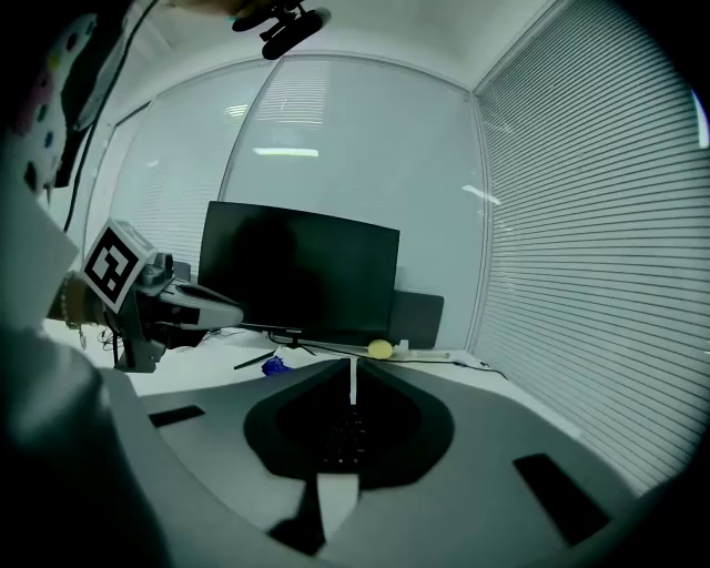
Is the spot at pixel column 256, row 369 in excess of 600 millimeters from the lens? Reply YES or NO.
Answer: NO
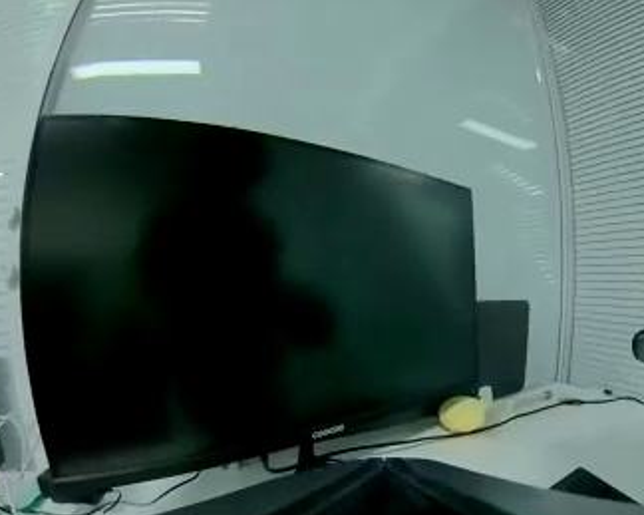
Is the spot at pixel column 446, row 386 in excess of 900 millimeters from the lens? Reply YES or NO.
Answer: NO
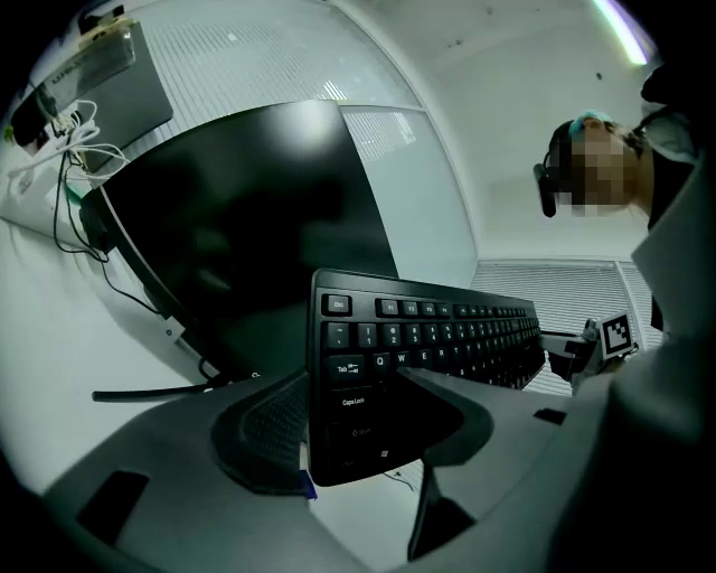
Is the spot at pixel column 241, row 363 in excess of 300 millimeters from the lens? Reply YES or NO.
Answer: NO
